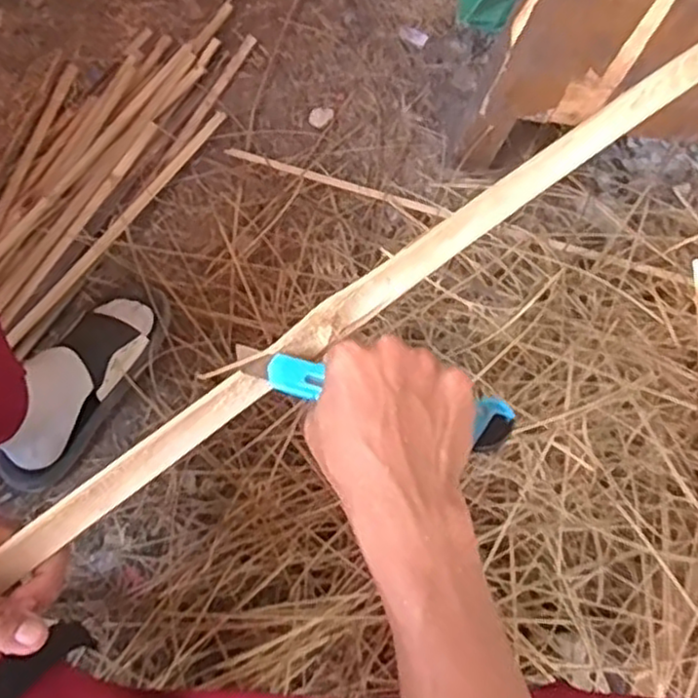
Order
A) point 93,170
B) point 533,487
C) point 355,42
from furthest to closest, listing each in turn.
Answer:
point 355,42 > point 93,170 > point 533,487

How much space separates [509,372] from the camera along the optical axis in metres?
0.78

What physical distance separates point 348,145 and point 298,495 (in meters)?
0.50

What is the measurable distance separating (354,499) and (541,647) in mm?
464

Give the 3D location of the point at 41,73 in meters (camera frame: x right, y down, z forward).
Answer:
(-0.465, -0.416, 1.021)

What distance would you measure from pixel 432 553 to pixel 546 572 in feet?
1.40

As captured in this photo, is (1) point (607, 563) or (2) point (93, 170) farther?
(2) point (93, 170)

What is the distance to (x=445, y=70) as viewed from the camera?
105.4cm

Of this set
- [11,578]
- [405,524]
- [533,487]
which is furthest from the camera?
[533,487]

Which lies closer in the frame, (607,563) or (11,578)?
(11,578)

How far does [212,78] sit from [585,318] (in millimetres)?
631

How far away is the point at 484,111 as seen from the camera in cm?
83.7

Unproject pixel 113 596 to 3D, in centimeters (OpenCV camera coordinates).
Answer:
(-25.8, 26.7, 79.7)

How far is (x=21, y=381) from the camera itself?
748 millimetres

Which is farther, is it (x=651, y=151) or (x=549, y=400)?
(x=651, y=151)

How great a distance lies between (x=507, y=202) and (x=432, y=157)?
0.53 m

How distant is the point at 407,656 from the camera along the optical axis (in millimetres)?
350

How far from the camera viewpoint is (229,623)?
787mm

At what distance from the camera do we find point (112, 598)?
0.80 metres

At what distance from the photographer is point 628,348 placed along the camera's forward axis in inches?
31.76

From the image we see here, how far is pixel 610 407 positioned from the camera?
77.8 cm

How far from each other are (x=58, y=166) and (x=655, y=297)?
31.09 inches

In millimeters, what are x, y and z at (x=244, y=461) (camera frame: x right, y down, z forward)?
(-115, 121, 793)
